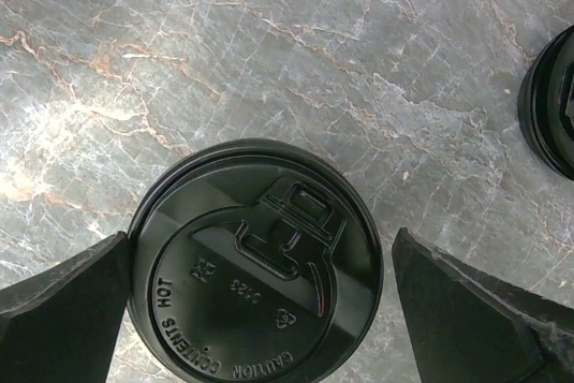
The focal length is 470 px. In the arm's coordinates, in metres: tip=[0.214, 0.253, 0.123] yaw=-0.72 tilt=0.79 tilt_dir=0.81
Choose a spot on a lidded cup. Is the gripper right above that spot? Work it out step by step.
Lidded cup: pixel (254, 265)
Where the gripper would land: (262, 243)
Error right in the image ≈ -0.002 m
Error up in the image ≈ -0.007 m
Image right, in the arm's axes = (cos(yaw), sin(yaw)) = (cos(-0.72), sin(-0.72)) = (0.752, -0.659)
Image up, in the arm's axes = (-sin(yaw), cos(yaw)) = (0.659, 0.752)
Move = error right · image right + error up · image up = -0.002 · (0.752, -0.659) + (-0.007) · (0.659, 0.752) = (-0.006, -0.004) m
New position = tip + move = (0.214, 0.253) + (-0.006, -0.004) = (0.208, 0.249) m
Distance to move = √((-0.006)² + (-0.004)²) = 0.007 m
Lined up (within 0.02 m)? 0.007 < 0.02, so yes
